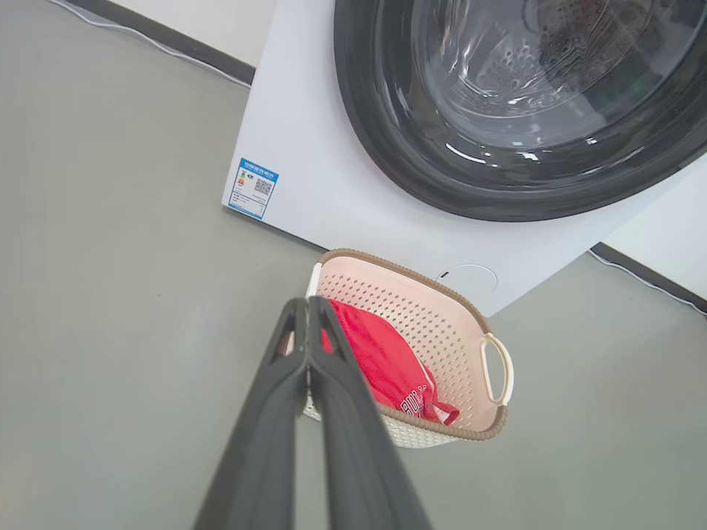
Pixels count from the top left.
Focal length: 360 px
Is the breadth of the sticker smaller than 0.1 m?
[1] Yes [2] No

[1] Yes

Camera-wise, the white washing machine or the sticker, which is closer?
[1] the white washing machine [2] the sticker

[1] the white washing machine

